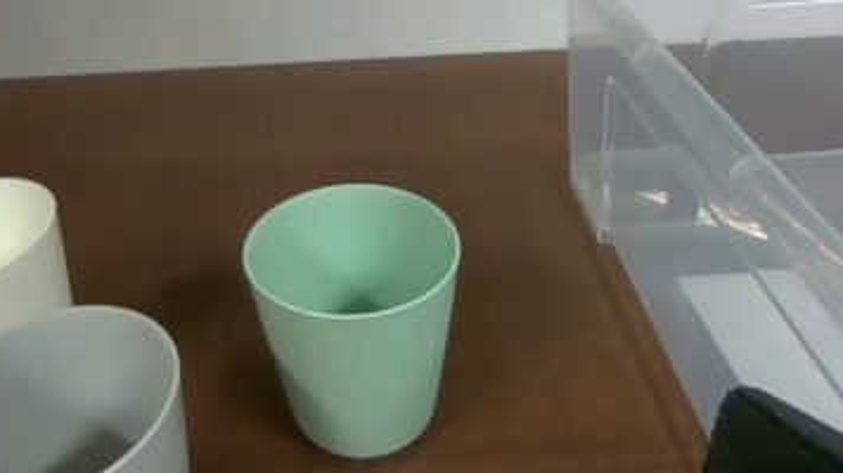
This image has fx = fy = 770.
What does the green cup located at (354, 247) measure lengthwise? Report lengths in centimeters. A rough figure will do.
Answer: 10 cm.
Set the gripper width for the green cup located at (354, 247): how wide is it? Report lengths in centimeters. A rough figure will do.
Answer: 6 cm.
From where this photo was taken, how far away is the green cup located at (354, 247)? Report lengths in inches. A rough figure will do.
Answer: 12 in.
